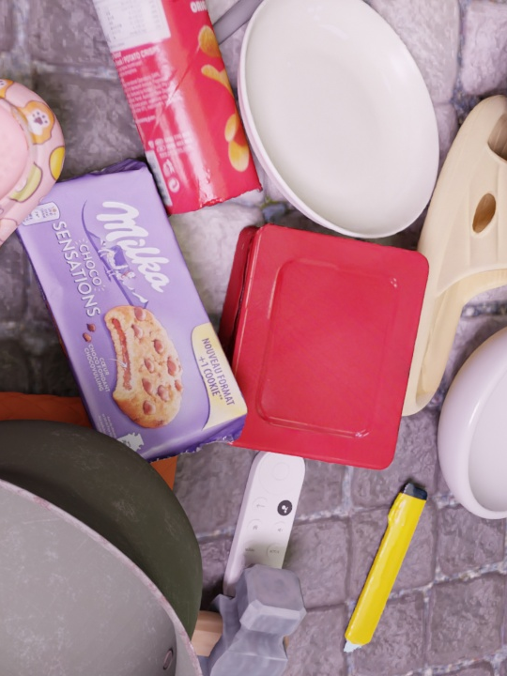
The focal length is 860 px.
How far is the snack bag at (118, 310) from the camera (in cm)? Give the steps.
Opposite edges: (72, 178), (185, 452)
Actual size across the line of sight ≈ 18.9 cm
Size in the image = sqrt((185 - 72)^2 + (452 - 178)^2) = 296 px
Depth = focal length * actual size / size in the image = 860 * 18.9 / 296 = 54.9 cm
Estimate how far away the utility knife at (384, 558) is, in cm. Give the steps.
Opposite edges: (415, 483), (353, 651)
Actual size across the line of sight ≈ 15.2 cm
Size in the image = sqrt((415 - 353)^2 + (651 - 483)^2) = 179 px
Depth = focal length * actual size / size in the image = 860 * 15.2 / 179 = 73.0 cm
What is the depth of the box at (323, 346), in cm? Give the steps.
Opposite edges: (334, 236), (294, 456)
Actual size across the line of sight ≈ 15.9 cm
Size in the image = sqrt((334 - 294)^2 + (456 - 236)^2) = 224 px
Depth = focal length * actual size / size in the image = 860 * 15.9 / 224 = 61.0 cm
